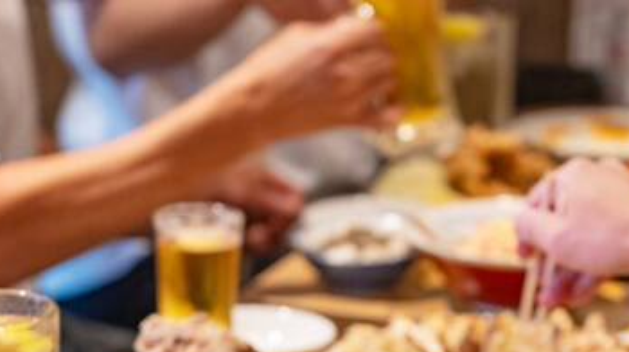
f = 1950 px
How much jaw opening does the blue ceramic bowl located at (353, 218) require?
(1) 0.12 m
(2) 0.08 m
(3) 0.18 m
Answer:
1
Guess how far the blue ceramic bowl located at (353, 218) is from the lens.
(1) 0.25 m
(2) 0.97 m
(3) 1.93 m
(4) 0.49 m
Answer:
3
